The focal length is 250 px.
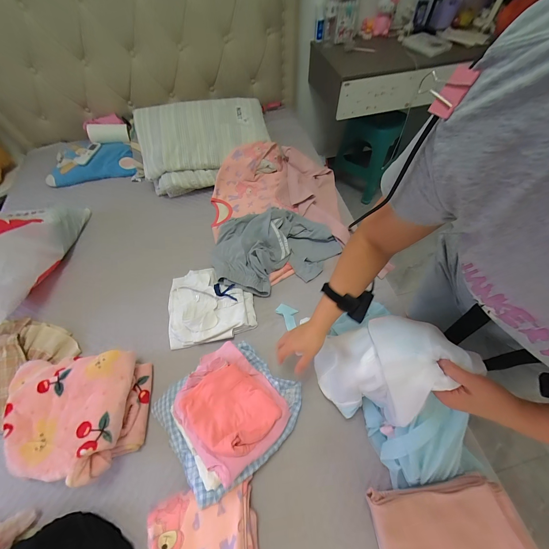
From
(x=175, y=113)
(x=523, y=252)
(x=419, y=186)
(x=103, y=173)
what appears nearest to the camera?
(x=523, y=252)

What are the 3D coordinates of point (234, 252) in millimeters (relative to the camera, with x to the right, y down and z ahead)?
(-137, -76, 835)

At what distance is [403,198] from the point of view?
30.1cm

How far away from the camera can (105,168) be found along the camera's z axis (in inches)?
44.26

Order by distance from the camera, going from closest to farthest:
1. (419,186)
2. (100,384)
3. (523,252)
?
(523,252) < (419,186) < (100,384)

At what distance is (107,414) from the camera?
53.3cm

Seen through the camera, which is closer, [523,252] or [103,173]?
[523,252]

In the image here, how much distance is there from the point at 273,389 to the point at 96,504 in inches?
18.23

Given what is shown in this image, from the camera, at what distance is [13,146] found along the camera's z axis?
128.0 cm

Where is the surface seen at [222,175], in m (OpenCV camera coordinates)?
(-0.222, -0.419, 1.046)

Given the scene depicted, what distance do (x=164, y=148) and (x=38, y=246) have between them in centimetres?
54.3

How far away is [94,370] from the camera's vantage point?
0.583 m

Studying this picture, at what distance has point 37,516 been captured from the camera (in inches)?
21.33

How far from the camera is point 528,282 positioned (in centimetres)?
22.7

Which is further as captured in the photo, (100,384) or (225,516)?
(100,384)

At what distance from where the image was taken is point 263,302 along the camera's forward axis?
792mm

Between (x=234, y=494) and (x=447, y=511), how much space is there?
0.417 m

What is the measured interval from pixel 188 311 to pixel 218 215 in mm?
469

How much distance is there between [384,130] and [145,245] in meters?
1.443

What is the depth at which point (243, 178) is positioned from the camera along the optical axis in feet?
3.503

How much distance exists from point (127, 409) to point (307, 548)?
1.624ft

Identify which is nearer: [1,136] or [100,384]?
[100,384]

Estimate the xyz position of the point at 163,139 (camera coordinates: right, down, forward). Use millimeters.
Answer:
(-433, -524, 961)
